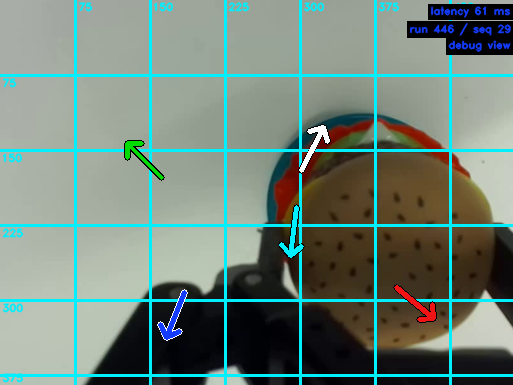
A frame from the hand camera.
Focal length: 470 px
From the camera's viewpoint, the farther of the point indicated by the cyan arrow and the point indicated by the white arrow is the point indicated by the white arrow.
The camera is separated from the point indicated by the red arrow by 13.9 centimeters.
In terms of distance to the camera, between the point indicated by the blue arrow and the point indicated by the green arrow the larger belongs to the point indicated by the green arrow.
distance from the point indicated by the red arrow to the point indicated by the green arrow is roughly 19.7 centimeters
